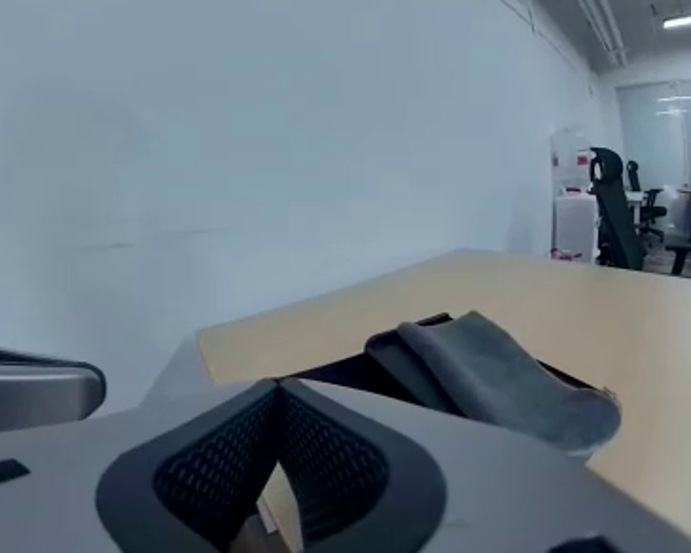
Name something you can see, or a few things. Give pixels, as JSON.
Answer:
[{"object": "drawer", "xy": [347, 358]}]

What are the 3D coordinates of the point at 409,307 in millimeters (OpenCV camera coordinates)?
(141, 69, 637)

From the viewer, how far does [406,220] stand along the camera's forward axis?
0.929m

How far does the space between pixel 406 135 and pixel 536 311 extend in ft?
2.143

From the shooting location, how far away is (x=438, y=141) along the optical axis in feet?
3.200

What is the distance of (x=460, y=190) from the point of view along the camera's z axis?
3.585ft

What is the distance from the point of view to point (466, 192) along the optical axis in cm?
111.8

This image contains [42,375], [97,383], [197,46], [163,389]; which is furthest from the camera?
[163,389]

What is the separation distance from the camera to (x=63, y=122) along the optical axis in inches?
13.53

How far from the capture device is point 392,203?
2.896 feet

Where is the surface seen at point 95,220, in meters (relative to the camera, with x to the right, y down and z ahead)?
(-0.497, -0.098, 0.432)

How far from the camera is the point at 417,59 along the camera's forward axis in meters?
0.866

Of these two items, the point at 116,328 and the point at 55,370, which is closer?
the point at 55,370

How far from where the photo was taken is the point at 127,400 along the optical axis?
1.771 ft

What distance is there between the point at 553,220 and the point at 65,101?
8.039 feet

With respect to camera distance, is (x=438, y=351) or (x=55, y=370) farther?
(x=438, y=351)

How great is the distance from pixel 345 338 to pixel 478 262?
575mm

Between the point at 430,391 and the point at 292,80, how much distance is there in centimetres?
72.8
